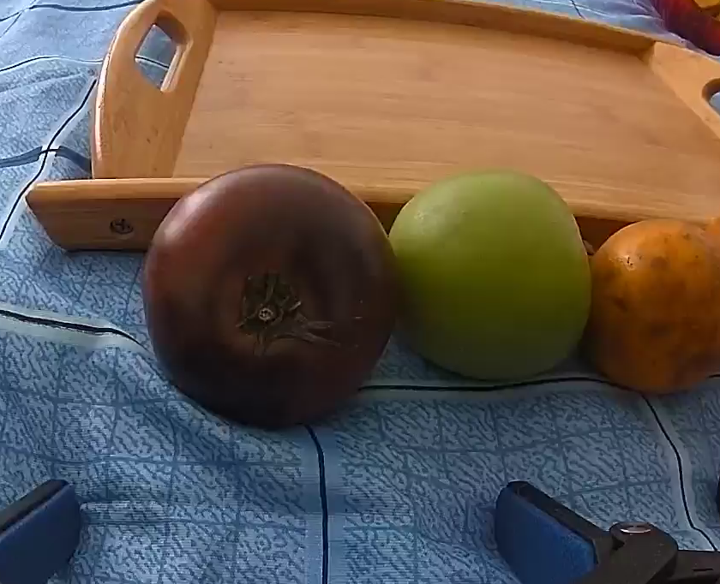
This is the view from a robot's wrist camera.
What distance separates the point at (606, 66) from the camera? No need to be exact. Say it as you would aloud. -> Thirty-eight centimetres
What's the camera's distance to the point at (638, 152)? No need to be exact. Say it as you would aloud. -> Thirty centimetres
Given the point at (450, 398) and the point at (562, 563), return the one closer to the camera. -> The point at (562, 563)
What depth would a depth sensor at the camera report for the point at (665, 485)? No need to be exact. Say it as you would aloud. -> Sixteen centimetres
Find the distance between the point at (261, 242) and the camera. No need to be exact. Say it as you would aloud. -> Fourteen centimetres
